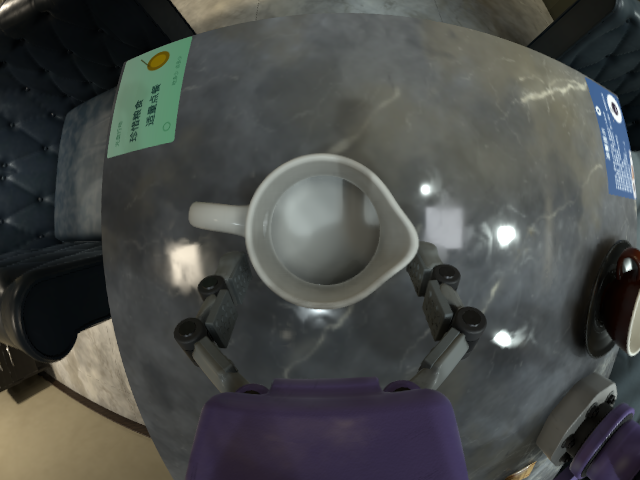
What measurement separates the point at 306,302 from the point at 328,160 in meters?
0.057

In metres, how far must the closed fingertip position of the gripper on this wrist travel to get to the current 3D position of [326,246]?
0.018

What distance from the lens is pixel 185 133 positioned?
0.201 metres

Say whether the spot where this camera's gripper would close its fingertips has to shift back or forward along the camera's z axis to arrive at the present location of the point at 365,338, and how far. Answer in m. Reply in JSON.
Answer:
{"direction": "forward", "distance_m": 0.073}

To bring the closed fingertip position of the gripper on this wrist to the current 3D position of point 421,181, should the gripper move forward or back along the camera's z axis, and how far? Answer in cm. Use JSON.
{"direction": "forward", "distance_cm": 6.3}

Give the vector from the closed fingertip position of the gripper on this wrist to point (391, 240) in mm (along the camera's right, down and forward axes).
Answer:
(28, -10, -19)

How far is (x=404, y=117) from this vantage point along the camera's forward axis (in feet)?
0.624

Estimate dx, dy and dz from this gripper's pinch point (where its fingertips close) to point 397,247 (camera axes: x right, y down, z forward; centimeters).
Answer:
(2.9, -0.7, -2.4)

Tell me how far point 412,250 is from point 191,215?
0.103m

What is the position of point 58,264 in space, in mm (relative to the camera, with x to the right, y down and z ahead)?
(-400, 37, 249)

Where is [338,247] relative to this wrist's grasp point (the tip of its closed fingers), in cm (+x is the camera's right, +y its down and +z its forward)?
(0.7, -0.6, 1.7)

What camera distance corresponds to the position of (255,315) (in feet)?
0.677

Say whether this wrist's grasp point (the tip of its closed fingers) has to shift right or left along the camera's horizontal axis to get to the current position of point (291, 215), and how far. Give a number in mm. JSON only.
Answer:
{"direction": "left", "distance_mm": 20}

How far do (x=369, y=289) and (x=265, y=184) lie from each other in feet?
0.191

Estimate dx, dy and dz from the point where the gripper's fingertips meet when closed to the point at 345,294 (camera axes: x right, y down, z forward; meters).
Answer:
(0.007, 0.012, -0.025)

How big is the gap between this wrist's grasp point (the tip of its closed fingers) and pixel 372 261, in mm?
24

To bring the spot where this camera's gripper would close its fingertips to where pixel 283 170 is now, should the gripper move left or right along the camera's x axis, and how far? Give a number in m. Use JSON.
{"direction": "left", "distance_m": 0.018}

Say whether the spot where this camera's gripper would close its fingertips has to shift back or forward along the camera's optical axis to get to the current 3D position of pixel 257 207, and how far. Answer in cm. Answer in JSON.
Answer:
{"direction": "back", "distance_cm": 2.8}

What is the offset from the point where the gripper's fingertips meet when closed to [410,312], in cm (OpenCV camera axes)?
(7.1, 5.0, 6.9)

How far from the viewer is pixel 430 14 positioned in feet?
2.780
